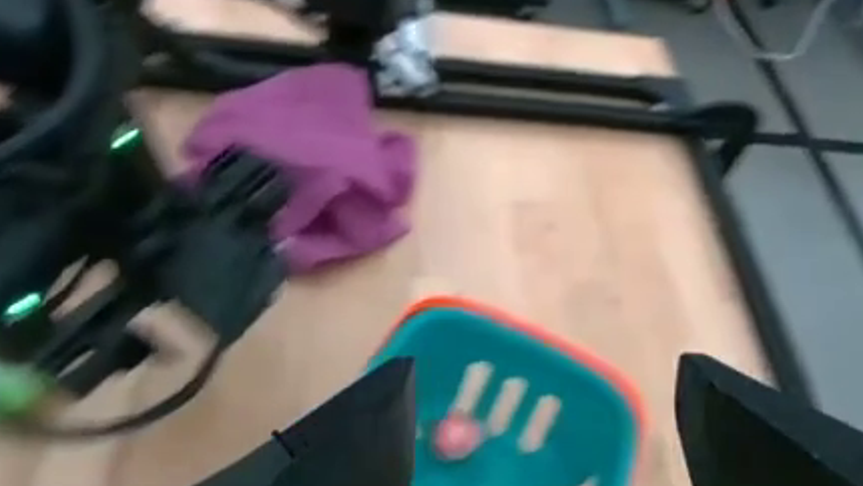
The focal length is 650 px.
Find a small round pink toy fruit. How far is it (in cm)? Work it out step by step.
Location: (460, 430)
Endpoints: (437, 455), (472, 420)
Size in pixels = sqrt((472 - 437)^2 + (455 - 420)^2) = 49 px
Actual size ≈ 3.4 cm
Distance = focal length * actual size / size in pixels = 650 * 3.4 / 49 = 45.1 cm
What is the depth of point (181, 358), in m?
0.459
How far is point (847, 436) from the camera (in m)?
0.074
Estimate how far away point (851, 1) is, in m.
2.943
